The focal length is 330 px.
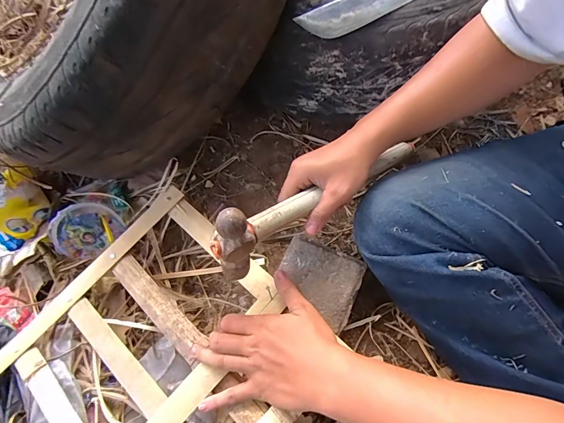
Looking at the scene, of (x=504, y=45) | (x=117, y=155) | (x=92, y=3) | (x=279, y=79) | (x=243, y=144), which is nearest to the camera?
(x=92, y=3)

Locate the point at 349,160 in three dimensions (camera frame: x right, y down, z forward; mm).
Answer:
(71, -53, 346)

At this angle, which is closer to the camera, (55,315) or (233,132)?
(55,315)

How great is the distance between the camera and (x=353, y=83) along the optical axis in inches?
17.91

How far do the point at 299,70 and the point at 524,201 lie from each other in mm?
318

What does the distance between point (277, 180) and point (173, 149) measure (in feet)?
0.551

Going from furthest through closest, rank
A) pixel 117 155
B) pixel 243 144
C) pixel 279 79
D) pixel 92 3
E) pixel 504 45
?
pixel 243 144 > pixel 279 79 > pixel 117 155 > pixel 504 45 > pixel 92 3

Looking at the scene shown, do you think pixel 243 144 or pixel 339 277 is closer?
pixel 339 277

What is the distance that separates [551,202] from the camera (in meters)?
0.334

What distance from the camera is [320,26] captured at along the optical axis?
1.313ft

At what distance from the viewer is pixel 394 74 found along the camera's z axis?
1.446 feet

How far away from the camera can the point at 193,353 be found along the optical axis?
0.371 meters

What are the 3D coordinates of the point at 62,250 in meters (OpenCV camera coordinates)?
(-0.310, 0.055, 0.480)

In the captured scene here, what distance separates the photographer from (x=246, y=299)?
458mm

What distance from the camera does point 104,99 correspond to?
34.1 centimetres

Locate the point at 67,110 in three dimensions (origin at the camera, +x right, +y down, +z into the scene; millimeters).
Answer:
(-218, -103, 347)

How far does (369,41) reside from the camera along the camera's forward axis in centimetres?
41.0

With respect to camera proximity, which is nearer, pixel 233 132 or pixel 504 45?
pixel 504 45

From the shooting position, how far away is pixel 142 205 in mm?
552

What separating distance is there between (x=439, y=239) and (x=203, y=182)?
370 mm

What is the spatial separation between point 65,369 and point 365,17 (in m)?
0.568

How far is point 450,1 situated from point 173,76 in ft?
1.116

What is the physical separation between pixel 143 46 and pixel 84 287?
310mm
